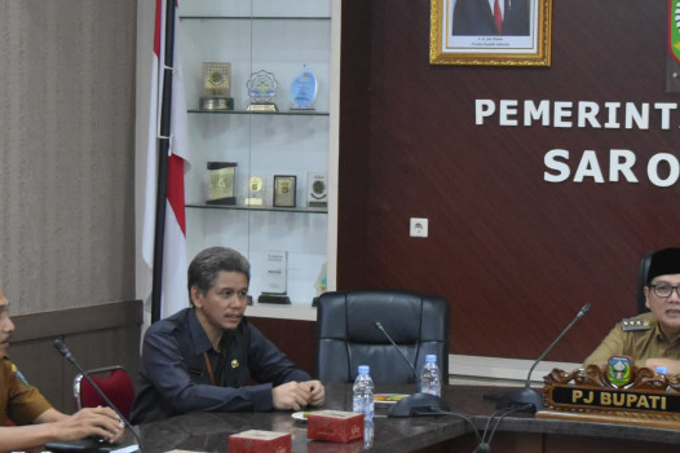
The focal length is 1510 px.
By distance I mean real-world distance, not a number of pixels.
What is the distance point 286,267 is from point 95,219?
2.74 ft

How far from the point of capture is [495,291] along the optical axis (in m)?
6.25

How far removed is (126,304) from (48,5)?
1310 mm

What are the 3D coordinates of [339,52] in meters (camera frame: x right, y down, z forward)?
(0.00, -0.71, 6.18)

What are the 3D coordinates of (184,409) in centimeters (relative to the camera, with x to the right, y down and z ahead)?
(-44, 51, 425)

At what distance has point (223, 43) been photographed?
651 cm

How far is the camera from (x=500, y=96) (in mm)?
6208

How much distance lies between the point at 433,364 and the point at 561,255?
4.95 feet

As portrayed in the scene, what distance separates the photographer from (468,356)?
20.6 feet

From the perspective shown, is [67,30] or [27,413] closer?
[27,413]

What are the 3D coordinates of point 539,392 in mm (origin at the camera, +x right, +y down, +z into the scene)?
(614, 510, 4619)

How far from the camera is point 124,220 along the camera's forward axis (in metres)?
6.59

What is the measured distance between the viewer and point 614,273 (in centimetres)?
606

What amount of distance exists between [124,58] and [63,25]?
1.38 ft

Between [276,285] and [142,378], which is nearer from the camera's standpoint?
[142,378]

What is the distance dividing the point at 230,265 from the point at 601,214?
2147 millimetres

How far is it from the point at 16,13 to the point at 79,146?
652mm

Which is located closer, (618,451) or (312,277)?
(618,451)

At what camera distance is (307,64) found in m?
6.35

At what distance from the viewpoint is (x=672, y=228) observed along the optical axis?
19.6ft

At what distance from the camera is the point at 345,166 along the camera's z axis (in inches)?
246
